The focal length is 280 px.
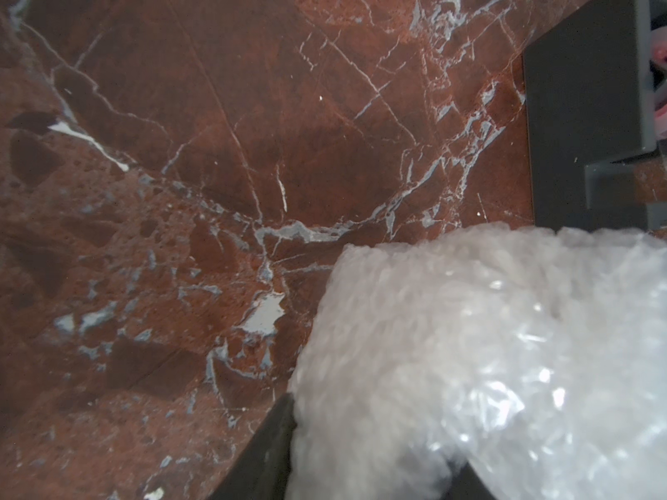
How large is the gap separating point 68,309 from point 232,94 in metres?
0.102

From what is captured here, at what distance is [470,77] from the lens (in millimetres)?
162

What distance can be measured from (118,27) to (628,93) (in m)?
0.216

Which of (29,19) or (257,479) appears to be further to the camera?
(29,19)

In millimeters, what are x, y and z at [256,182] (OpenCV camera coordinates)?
(-34, -29, 130)

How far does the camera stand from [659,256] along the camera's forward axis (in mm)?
61

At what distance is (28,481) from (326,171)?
0.522 ft

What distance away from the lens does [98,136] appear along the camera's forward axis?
11.4 cm

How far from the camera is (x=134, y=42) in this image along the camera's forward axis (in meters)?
0.117

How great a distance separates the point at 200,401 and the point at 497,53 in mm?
240

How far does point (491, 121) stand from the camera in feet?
0.545

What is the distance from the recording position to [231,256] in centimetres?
12.7

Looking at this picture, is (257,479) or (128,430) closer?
(257,479)

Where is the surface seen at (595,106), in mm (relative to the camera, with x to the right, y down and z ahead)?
(125, -64, 124)

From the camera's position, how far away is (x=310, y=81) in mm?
136

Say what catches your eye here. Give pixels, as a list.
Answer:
- bubble wrap [515, 368]

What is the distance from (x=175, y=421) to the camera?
0.121 m
